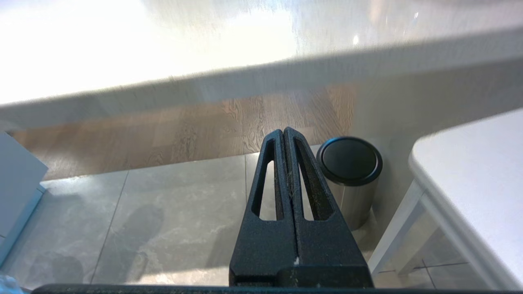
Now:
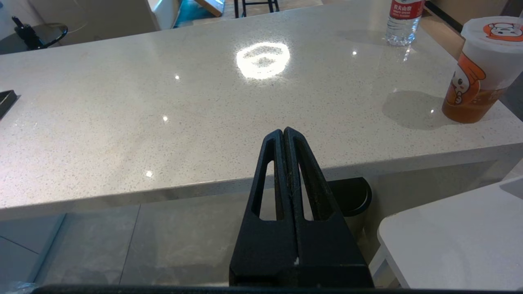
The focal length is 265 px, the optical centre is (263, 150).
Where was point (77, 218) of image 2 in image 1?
[54, 200]
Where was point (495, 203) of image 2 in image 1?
out of view
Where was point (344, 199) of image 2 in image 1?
[349, 167]
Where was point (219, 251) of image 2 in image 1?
[208, 233]
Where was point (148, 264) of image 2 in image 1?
[129, 249]
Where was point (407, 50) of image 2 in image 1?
out of view
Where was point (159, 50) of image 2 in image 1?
out of view
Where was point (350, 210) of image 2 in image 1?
[356, 179]
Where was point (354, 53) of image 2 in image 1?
out of view
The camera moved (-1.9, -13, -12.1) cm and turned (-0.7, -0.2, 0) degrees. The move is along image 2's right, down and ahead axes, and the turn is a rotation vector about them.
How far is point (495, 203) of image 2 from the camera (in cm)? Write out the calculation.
Same point in image 1: out of view, so can't triangulate
Estimated depth ≈ 44.7 cm
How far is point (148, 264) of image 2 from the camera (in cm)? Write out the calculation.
Same point in image 1: (129, 249)
Lens distortion: small
Without the rotation = (129, 249) rotated by (0.7, 0.2, 0) degrees = (131, 245)
Shift in y = 245 - 264 = -19 px
Pixels from centre = 245 - 150 = 95 px
Depth = (focal length · move down - pixels from centre · move ahead) / shift = (265 · (-13) - 95 · (-12.1)) / (-19) = (-3445 - (-1149.5)) / (-19) = -2295.5 / (-19) = 120.8 cm
